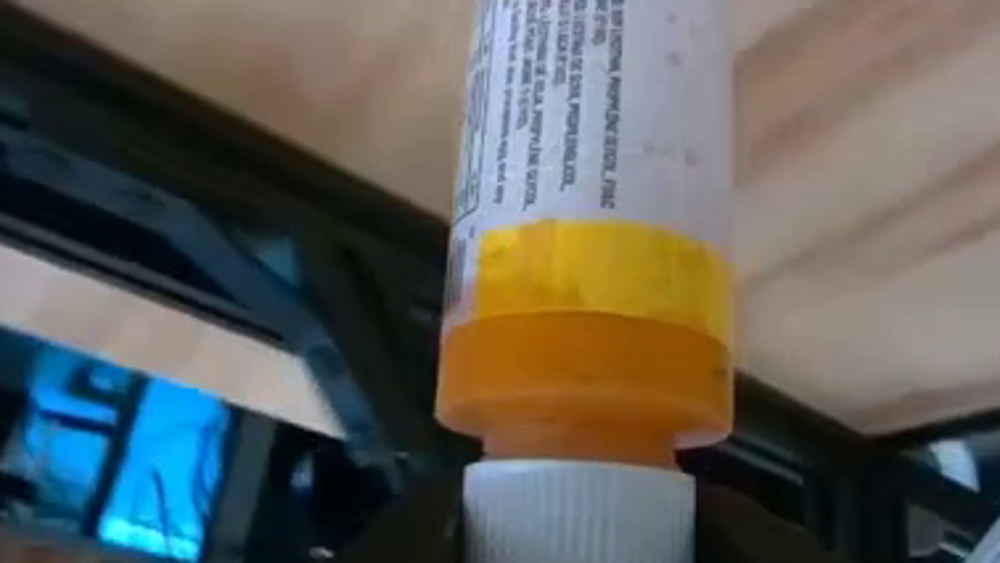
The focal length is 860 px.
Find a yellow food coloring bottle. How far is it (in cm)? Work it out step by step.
Position in the image: (593, 173)
Endpoints: (440, 356), (734, 356)
Apparent size = 734 − 440 = 294 px
True size ≈ 3.4 cm
Depth = focal length × true size ÷ apparent size = 860 × 3.4 ÷ 294 = 9.9 cm
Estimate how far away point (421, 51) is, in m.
0.177
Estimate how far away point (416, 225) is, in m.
0.223
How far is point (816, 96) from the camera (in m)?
0.175
